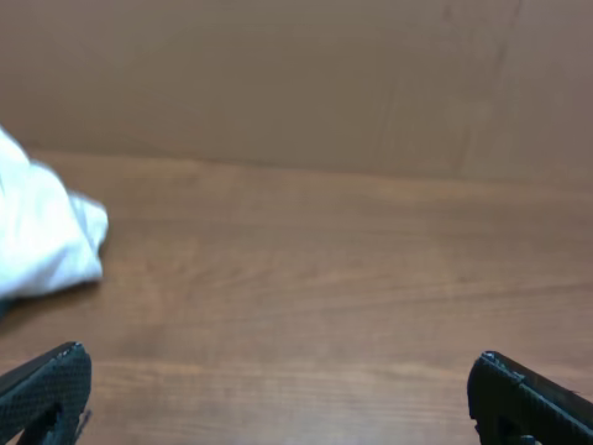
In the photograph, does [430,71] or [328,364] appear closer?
[328,364]

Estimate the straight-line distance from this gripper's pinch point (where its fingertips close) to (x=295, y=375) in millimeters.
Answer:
259

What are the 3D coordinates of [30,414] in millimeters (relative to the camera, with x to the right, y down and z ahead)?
(-49, 36, 72)

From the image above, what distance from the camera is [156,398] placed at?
0.30 meters

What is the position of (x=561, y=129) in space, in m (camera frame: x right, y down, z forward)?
(0.425, -0.150, 0.653)

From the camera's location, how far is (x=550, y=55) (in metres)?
0.58

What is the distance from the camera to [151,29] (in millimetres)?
522

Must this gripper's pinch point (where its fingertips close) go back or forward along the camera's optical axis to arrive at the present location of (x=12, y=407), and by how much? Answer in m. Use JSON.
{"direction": "back", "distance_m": 0.028}

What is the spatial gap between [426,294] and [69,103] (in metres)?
0.55

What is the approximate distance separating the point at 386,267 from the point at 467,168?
313 millimetres

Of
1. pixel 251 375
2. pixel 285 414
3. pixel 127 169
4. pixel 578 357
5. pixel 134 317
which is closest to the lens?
pixel 285 414

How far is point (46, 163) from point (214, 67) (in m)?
0.28

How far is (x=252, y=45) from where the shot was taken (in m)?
0.54

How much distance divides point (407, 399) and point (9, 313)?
0.35 meters

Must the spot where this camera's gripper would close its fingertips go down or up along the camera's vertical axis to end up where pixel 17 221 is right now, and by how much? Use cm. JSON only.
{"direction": "up", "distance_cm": 3.4}

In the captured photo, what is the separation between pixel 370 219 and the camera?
550 millimetres

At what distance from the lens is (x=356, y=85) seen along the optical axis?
0.59 metres

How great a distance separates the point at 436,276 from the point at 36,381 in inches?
17.76

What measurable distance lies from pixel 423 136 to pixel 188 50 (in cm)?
37.5

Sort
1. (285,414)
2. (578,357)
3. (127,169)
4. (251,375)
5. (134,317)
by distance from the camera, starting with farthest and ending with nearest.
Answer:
(127,169), (578,357), (134,317), (251,375), (285,414)

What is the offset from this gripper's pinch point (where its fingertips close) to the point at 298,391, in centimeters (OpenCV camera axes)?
(0.6, 10.2, 22.9)

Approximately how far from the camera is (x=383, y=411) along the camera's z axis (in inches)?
12.62

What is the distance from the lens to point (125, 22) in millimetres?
514

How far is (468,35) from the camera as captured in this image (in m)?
0.56

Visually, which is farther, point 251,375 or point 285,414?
point 251,375

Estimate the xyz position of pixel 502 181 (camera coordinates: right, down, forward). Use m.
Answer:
(0.354, -0.071, 0.701)

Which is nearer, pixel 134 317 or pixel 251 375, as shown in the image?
pixel 251 375
